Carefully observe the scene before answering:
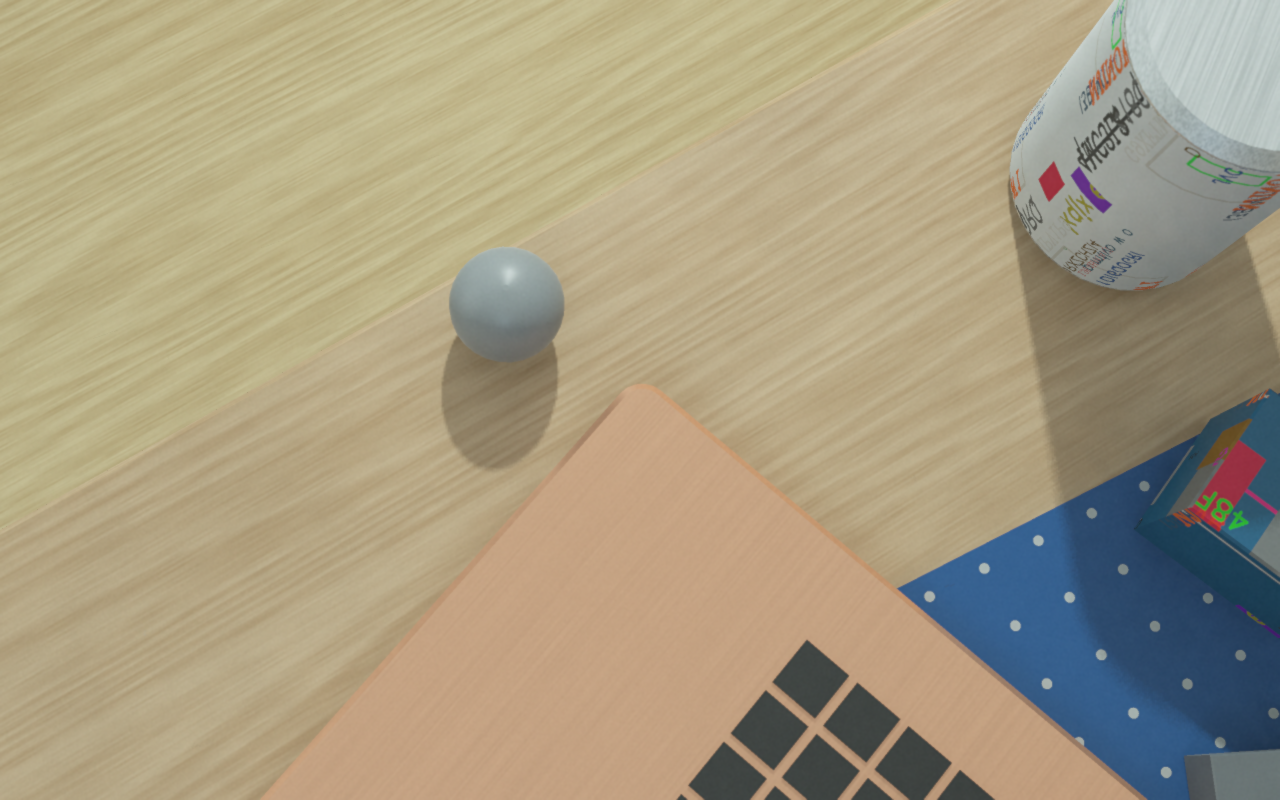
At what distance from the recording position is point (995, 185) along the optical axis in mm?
503

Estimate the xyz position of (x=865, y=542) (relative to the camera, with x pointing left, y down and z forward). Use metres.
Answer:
(-0.069, 0.043, 0.473)

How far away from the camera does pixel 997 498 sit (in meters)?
0.479

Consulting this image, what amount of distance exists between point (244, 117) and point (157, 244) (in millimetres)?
130

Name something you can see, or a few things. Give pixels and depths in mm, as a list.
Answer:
- ball [506,304]: 448 mm

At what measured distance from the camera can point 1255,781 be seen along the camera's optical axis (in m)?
0.443

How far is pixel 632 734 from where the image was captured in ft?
1.452

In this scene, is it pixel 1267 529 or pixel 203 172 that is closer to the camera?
pixel 1267 529

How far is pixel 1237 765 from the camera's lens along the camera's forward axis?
0.444 m

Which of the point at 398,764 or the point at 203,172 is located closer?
the point at 398,764

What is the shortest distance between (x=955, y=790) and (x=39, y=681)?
0.871 ft

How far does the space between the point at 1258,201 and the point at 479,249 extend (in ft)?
3.040

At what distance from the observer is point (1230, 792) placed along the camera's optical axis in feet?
1.450

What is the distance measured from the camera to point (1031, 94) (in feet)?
1.677

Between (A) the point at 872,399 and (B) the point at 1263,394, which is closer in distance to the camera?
(B) the point at 1263,394

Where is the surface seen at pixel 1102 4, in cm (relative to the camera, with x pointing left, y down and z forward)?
(-15.5, -13.3, 52.0)

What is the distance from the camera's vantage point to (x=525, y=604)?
449mm

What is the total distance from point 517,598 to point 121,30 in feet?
3.357
